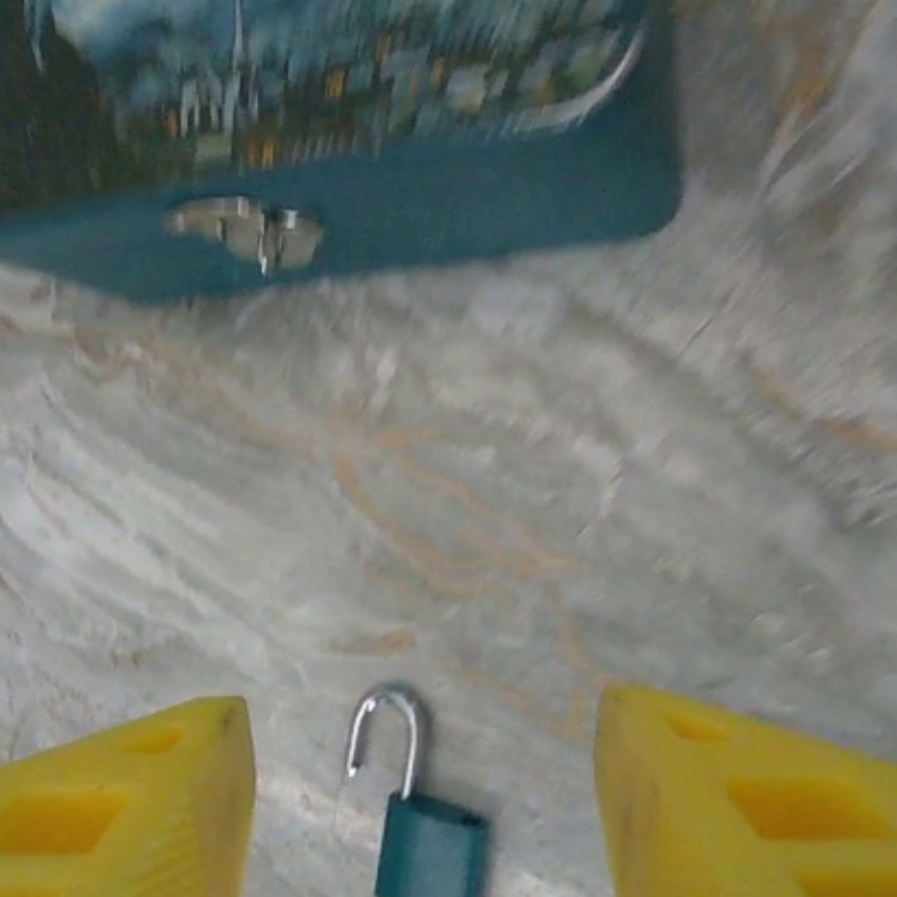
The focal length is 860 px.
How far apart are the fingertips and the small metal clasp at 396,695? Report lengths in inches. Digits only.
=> 4.9
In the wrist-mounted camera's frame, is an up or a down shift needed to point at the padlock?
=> down
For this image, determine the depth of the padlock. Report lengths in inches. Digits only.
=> 7.7
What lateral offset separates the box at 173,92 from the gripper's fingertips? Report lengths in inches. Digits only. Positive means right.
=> -1.9
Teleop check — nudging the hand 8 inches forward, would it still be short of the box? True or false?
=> false
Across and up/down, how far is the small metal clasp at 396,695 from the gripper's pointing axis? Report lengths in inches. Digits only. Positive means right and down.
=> [-0.2, 3.3]
